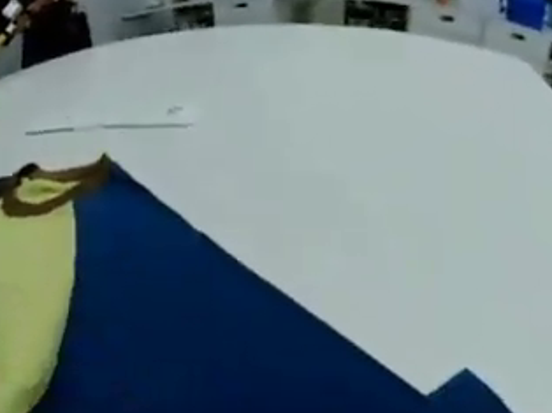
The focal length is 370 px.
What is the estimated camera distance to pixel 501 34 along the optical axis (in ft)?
5.301

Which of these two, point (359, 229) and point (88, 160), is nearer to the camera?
point (359, 229)

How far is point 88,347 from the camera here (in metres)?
0.154

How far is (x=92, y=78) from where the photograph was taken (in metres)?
0.625

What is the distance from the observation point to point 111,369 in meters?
0.145

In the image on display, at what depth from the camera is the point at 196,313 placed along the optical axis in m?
0.168

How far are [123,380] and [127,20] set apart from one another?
2.965m

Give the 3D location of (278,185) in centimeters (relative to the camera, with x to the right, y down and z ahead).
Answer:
(0.2, -1.4, 24.1)

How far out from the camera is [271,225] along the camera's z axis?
212 millimetres

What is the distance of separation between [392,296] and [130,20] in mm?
2987

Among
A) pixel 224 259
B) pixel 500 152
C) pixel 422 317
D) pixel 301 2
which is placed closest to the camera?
pixel 422 317

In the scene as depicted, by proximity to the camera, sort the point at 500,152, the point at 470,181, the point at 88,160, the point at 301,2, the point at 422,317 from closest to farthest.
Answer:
1. the point at 422,317
2. the point at 470,181
3. the point at 500,152
4. the point at 88,160
5. the point at 301,2

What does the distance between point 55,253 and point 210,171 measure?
0.396 feet

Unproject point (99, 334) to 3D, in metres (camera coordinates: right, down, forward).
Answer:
(-0.088, 0.058, 0.160)

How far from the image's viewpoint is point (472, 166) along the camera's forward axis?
249 mm

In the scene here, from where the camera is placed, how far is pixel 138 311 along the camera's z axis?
6.69 inches

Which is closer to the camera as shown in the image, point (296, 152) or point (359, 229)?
point (359, 229)

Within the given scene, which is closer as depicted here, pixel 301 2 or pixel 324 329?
pixel 324 329

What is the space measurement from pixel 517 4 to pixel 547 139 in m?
1.979

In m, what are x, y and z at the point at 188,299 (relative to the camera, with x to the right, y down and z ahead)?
(-0.043, 0.044, 0.174)

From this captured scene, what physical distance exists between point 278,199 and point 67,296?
0.448 ft

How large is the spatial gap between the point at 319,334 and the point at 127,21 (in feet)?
9.741

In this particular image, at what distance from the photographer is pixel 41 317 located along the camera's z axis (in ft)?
0.531
